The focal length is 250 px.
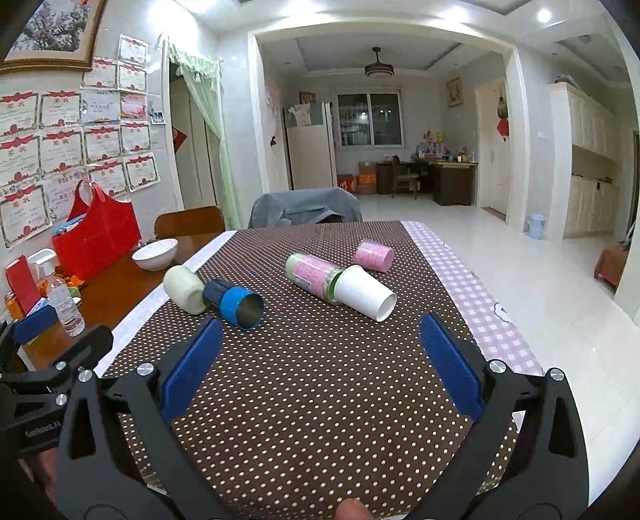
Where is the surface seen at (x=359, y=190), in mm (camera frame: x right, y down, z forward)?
(752, -1130, 4759)

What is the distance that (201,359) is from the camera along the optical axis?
0.09 m

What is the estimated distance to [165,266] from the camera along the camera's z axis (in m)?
0.65

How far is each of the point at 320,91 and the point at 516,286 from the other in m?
4.59

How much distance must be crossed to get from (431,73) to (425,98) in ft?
1.99

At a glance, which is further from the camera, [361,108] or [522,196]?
[361,108]

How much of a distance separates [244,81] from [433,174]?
3316 millimetres

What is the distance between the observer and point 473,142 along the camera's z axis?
3264 millimetres

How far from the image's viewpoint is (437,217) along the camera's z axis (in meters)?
3.07

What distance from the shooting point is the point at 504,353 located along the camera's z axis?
25.8cm

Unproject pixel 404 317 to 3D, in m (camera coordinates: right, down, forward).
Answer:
(0.137, 0.116, 0.379)

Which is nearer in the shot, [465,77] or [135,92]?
[135,92]

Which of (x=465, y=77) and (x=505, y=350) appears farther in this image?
(x=465, y=77)

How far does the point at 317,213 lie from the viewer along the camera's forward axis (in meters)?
1.09

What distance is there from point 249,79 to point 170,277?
2.43 m

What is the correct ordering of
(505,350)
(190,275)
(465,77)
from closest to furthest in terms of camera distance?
(505,350)
(190,275)
(465,77)

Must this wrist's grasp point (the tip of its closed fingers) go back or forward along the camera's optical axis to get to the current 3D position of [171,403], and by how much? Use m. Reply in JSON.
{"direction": "back", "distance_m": 0.069}

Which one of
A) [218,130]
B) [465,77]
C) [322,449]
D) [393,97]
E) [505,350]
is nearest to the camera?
[322,449]

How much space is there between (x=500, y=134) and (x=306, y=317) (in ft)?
13.17

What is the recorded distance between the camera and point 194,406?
236 mm

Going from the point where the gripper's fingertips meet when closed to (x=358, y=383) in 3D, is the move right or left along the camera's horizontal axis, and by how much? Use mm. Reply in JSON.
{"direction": "right", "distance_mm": 46}

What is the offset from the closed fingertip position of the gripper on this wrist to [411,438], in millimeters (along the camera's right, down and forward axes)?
(94, 163, 57)

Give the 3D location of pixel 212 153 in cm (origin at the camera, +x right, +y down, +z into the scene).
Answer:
(-109.5, -94.6, 220.1)

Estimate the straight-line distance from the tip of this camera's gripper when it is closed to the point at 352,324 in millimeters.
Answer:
270

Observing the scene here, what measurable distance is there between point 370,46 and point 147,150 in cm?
350.3

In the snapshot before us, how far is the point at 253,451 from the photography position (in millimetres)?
187

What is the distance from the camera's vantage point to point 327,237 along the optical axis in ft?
2.47
